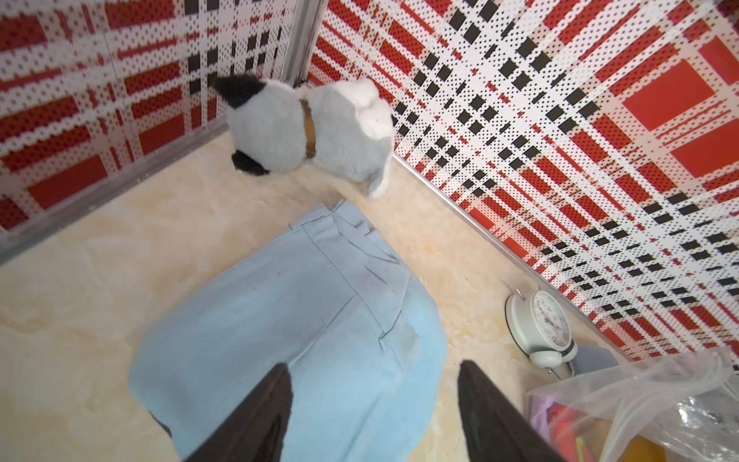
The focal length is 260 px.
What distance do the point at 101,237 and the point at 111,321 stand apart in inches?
3.24

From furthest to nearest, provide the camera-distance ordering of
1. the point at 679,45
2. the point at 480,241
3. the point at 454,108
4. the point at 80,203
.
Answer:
the point at 480,241
the point at 454,108
the point at 679,45
the point at 80,203

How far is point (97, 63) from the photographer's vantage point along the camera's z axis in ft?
0.813

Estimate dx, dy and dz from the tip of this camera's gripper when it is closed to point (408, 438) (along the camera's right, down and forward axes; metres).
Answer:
(0.040, 0.172, 0.198)

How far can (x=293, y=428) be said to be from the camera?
0.708 ft

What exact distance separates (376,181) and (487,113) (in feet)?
0.859

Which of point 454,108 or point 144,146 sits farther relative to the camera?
point 454,108

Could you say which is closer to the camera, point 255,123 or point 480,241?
point 255,123

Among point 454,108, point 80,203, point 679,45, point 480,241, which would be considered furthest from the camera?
point 480,241

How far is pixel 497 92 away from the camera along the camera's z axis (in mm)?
457

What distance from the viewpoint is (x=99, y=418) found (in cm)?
21.1

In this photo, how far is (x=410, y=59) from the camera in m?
0.476

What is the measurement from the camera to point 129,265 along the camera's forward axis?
0.863 feet

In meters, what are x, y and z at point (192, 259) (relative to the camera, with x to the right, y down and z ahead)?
(-0.204, 0.033, 0.292)

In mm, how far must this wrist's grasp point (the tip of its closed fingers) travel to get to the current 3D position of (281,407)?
33

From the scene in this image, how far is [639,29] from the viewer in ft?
1.126

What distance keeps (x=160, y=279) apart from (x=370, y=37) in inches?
18.93

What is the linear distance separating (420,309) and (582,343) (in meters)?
0.522

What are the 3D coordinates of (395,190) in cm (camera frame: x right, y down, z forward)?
(4.4, -7.1, 51.6)

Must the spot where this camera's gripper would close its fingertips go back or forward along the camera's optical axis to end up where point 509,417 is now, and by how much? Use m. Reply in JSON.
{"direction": "back", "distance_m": 0.029}

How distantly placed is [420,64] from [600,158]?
0.358 meters

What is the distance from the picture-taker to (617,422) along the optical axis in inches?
9.56

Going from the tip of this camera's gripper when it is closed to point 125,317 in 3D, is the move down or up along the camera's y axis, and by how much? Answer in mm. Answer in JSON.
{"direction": "down", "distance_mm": 28}

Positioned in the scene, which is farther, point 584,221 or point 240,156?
point 584,221

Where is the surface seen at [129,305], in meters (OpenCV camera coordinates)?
(-0.235, 0.070, 0.250)

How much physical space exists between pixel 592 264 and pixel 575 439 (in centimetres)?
38.1

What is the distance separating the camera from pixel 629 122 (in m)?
0.412
